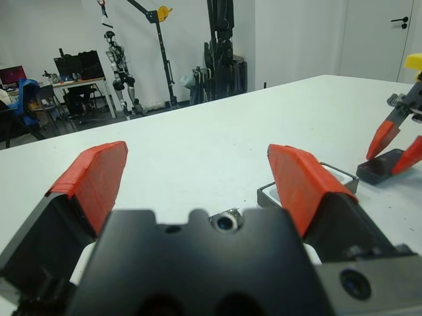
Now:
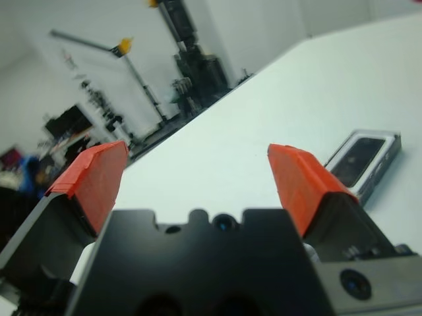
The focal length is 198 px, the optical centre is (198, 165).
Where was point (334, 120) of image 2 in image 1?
[311, 149]
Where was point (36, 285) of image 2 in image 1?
on the gripper
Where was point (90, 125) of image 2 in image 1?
[100, 76]
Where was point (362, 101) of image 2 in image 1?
[343, 143]
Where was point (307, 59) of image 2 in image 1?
[319, 92]
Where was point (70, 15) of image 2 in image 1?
out of view
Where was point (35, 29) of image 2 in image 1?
out of view
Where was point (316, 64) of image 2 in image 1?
[323, 98]
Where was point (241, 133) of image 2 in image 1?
[228, 132]
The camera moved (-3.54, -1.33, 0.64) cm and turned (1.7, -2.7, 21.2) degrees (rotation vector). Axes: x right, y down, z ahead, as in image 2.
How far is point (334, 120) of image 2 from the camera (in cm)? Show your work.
Same point in image 1: (311, 149)
Lens distortion: small
With the camera's turn undone = (311, 149) rotated by (-1.7, 2.7, -21.2) degrees = (310, 112)
Parallax in x = 310 - 334 = -24 px
Pixels from centre = 310 - 198 = 112 px
Depth = (focal length * move right - pixels from centre * move ahead) / parallax = (198 * (-3.54) - 112 * 0.64) / (-24) = (-700.92 - 71.68) / (-24) = -772.6 / (-24) = 32.2 cm
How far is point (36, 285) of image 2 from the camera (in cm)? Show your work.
Same point in image 1: it moves with the camera, so can't triangulate
Depth by eye ~ 5.8 cm
